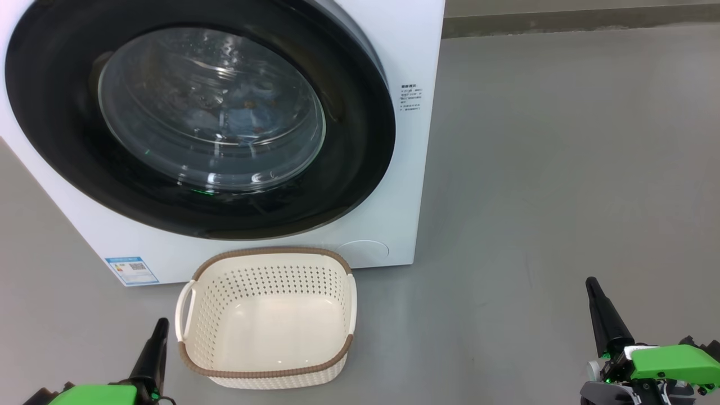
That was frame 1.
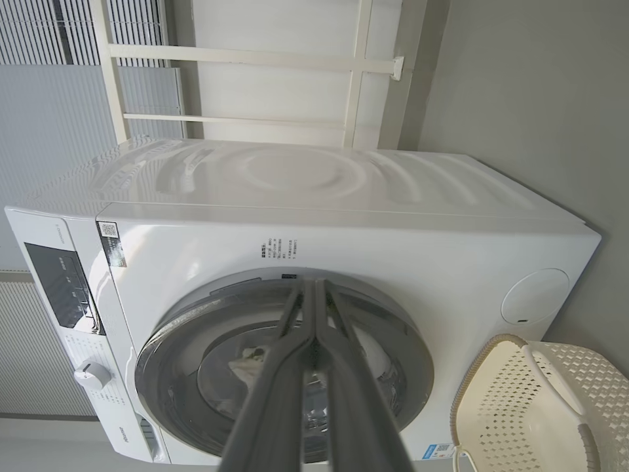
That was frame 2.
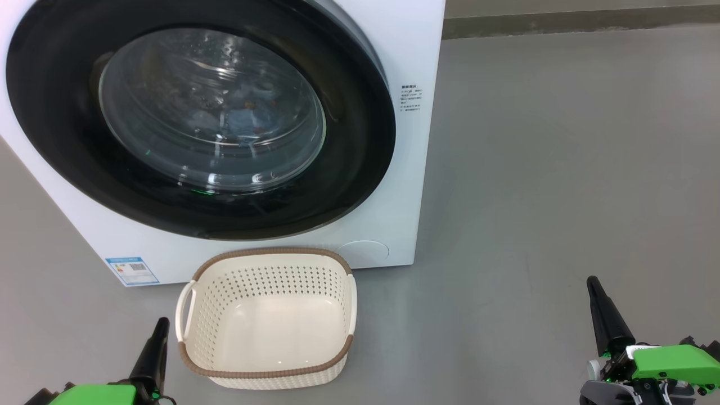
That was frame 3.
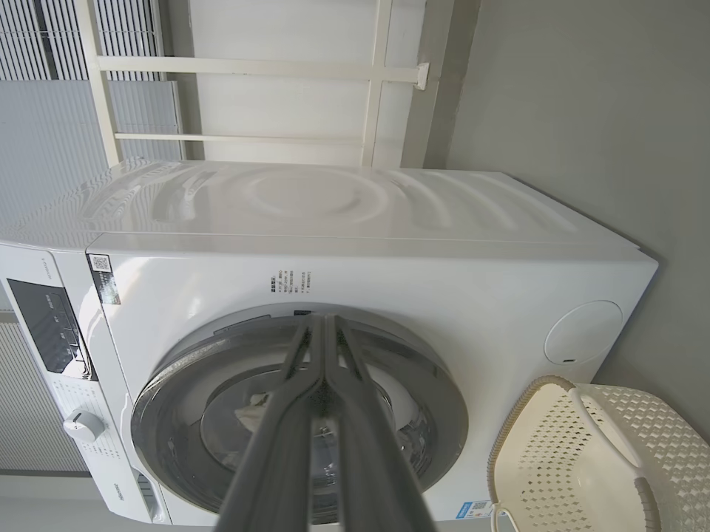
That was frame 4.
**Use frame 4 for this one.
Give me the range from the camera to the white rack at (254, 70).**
945 mm.

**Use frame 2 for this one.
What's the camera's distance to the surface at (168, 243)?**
386 mm.

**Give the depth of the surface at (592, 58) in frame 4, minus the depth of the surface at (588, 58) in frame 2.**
109 mm.

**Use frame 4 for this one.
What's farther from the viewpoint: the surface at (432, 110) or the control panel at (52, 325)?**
The surface at (432, 110).

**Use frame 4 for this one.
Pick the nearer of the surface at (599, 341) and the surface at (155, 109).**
The surface at (599, 341).

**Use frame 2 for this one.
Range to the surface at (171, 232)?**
379 mm.

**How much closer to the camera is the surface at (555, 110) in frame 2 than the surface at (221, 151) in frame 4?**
560 mm.

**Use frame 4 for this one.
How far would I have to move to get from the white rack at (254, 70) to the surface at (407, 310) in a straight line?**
837 mm.

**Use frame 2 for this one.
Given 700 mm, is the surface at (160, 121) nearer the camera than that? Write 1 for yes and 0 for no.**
0

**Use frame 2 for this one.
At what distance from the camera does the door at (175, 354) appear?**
453 mm.

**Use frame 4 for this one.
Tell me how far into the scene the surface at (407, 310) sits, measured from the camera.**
448 mm.

